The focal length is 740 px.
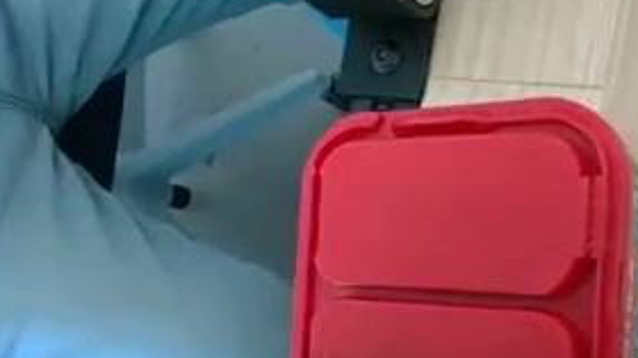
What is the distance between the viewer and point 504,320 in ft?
0.270

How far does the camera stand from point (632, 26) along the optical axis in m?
0.147

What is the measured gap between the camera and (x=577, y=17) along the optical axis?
152 millimetres

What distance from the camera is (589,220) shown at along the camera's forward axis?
79 millimetres

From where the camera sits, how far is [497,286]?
8.3 centimetres

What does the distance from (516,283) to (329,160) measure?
0.030m

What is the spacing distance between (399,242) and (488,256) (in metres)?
0.012

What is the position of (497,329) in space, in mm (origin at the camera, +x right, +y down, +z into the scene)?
(21, 17, 83)

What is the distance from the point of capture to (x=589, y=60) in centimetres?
15.0

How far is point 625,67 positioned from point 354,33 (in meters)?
0.060

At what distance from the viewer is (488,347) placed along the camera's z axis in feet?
0.273

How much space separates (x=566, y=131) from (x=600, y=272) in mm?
17

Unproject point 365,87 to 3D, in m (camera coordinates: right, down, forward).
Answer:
(0.011, -0.020, 0.170)

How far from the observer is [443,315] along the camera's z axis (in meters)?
0.086

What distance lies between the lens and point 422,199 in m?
0.090

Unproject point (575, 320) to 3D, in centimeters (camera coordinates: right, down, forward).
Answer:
(2.9, 1.6, 8.0)
